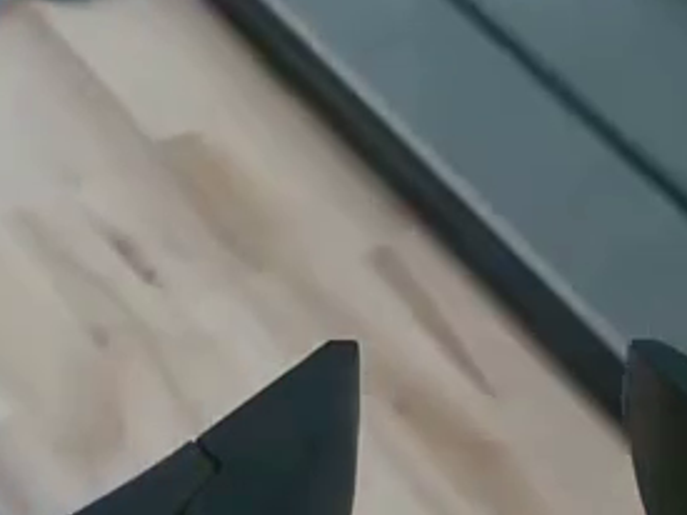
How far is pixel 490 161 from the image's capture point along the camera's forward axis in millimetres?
1829

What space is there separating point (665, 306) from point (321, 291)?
149.2 cm

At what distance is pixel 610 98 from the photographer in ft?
6.904

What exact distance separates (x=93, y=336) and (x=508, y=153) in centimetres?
159.3

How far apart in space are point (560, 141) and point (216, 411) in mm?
1723

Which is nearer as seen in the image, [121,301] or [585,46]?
[121,301]

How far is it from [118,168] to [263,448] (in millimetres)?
370

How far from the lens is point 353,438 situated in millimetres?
98

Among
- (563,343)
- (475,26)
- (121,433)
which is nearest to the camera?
(121,433)

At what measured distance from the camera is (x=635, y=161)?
1.988 metres

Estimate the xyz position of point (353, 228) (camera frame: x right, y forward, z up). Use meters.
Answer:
(0.006, 0.445, 0.016)

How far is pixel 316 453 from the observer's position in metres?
0.079

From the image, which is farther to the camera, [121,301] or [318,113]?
[318,113]

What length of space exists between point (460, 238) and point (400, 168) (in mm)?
53

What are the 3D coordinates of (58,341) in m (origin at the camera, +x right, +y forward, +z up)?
(-0.122, 0.363, -0.036)

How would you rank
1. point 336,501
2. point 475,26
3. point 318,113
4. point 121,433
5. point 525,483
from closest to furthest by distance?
point 336,501, point 121,433, point 525,483, point 318,113, point 475,26

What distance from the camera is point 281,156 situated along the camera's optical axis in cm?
46.1

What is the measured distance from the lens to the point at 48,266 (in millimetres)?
382

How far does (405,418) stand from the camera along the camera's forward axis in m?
0.389

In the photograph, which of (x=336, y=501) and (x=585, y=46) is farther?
(x=585, y=46)

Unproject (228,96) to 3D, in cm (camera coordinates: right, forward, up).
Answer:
(-6.5, 47.4, 9.3)

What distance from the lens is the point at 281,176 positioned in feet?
1.483

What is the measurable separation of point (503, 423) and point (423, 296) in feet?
0.258
